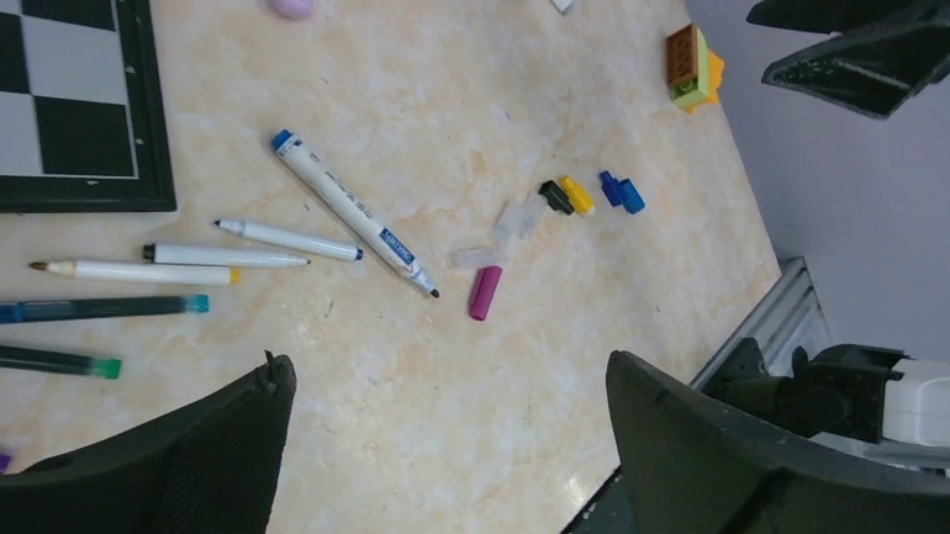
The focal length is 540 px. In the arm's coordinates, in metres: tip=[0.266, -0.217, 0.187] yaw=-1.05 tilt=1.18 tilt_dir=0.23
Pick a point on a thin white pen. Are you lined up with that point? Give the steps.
Thin white pen: pixel (86, 270)
Spot straight below the gripper: (267, 387)
Gap right in the image ≈ -0.088 m
Gap up in the image ≈ 0.049 m
Image right, in the arm's axes = (cos(yaw), sin(yaw)) = (cos(-1.05), sin(-1.05)) = (0.498, -0.867)
Image up, in the arm's axes = (-sin(yaw), cos(yaw)) = (0.867, 0.498)
Move = gap right · image right + gap up · image up = -0.088 · (0.498, -0.867) + 0.049 · (0.867, 0.498) = (-0.001, 0.101) m
Goal = tip + move = (0.266, -0.217) + (-0.001, 0.101) = (0.265, -0.116) m
Length of the move = √((-0.001)² + 0.101²) = 0.101 m
Lined up (within 0.02 m)? 0.101 ≥ 0.02, so no
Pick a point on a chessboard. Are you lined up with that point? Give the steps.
Chessboard: pixel (43, 120)
Spot straight below the gripper: (267, 387)
Gap right in the image ≈ -0.112 m
Gap up in the image ≈ 0.110 m
Image right, in the arm's axes = (cos(yaw), sin(yaw)) = (cos(-1.05), sin(-1.05)) = (0.498, -0.867)
Image up, in the arm's axes = (-sin(yaw), cos(yaw)) = (0.867, 0.498)
Move = gap right · image right + gap up · image up = -0.112 · (0.498, -0.867) + 0.110 · (0.867, 0.498) = (0.040, 0.152) m
Goal = tip + move = (0.266, -0.217) + (0.040, 0.152) = (0.306, -0.065) m
Length of the move = √(0.040² + 0.152²) = 0.157 m
Lined up (within 0.02 m)? 0.157 ≥ 0.02, so no
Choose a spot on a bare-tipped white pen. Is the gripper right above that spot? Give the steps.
Bare-tipped white pen: pixel (273, 234)
Spot straight below the gripper: (267, 387)
Gap right in the image ≈ -0.005 m
Gap up in the image ≈ 0.084 m
Image right, in the arm's axes = (cos(yaw), sin(yaw)) = (cos(-1.05), sin(-1.05)) = (0.498, -0.867)
Image up, in the arm's axes = (-sin(yaw), cos(yaw)) = (0.867, 0.498)
Move = gap right · image right + gap up · image up = -0.005 · (0.498, -0.867) + 0.084 · (0.867, 0.498) = (0.070, 0.046) m
Goal = tip + move = (0.266, -0.217) + (0.070, 0.046) = (0.336, -0.171) m
Length of the move = √(0.070² + 0.046²) = 0.084 m
Lined up (within 0.02 m)? 0.084 ≥ 0.02, so no
